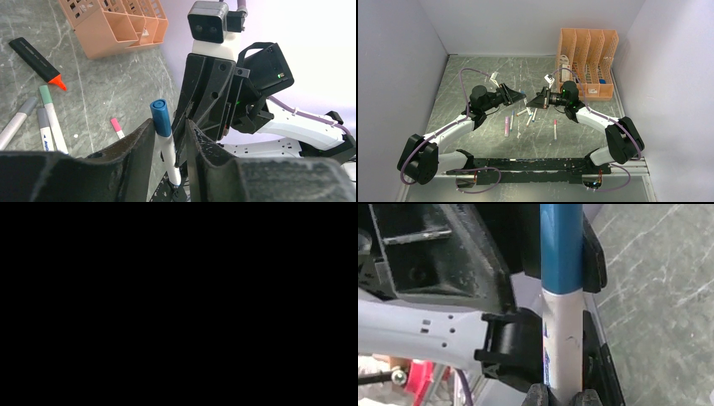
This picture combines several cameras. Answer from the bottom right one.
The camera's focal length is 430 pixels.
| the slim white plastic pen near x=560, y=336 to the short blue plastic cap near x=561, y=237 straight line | 30 millimetres |
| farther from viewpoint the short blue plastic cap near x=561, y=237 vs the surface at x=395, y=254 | the surface at x=395, y=254 |
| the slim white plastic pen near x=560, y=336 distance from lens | 134 millimetres |
